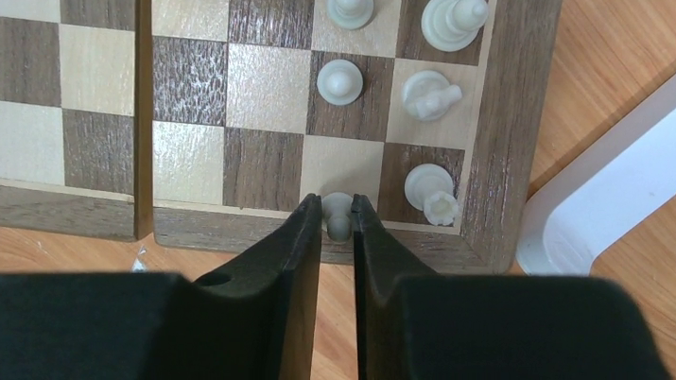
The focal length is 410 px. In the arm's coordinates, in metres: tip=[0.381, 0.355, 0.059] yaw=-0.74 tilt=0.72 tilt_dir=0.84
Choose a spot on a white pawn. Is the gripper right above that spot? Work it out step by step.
White pawn: pixel (350, 1)
Spot straight below the gripper: (338, 198)
Gap right in the image ~ 0.005 m
Gap up in the image ~ 0.067 m
Image right, in the arm's axes = (cos(yaw), sin(yaw)) = (cos(-0.74), sin(-0.74)) = (0.738, -0.674)
Image up, in the arm's axes = (-sin(yaw), cos(yaw)) = (0.674, 0.738)
Move = gap right * image right + gap up * image up = 0.005 * (0.738, -0.674) + 0.067 * (0.674, 0.738) = (0.049, 0.046) m
Target = tip + move = (0.381, 0.355) + (0.049, 0.046) = (0.430, 0.401) m
Length of the move = sqrt(0.049**2 + 0.046**2) = 0.067 m
Lined up (within 0.02 m)? 0.067 >= 0.02, so no
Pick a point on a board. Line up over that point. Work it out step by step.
Board: pixel (258, 146)
Spot straight below the gripper: (338, 198)
Gap right in the image ~ -0.030 m
Gap up in the image ~ 0.020 m
Image right, in the arm's axes = (cos(yaw), sin(yaw)) = (cos(-0.74), sin(-0.74)) = (0.738, -0.674)
Image up, in the arm's axes = (-sin(yaw), cos(yaw)) = (0.674, 0.738)
Move = gap right * image right + gap up * image up = -0.030 * (0.738, -0.674) + 0.020 * (0.674, 0.738) = (-0.009, 0.035) m
Target = tip + move = (0.381, 0.355) + (-0.009, 0.035) = (0.372, 0.390) m
Length of the move = sqrt((-0.009)**2 + 0.035**2) = 0.036 m
Lined up already (within 0.02 m)? 0.036 >= 0.02, so no
